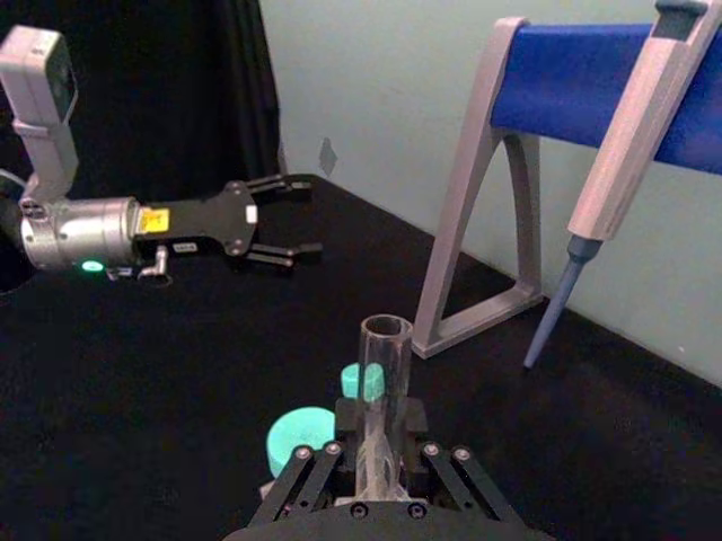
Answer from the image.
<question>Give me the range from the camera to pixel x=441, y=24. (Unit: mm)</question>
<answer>about 498 mm</answer>
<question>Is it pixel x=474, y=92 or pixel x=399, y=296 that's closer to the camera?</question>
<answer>pixel x=474, y=92</answer>
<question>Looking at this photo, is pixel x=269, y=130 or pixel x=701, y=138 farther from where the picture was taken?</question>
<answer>pixel x=269, y=130</answer>
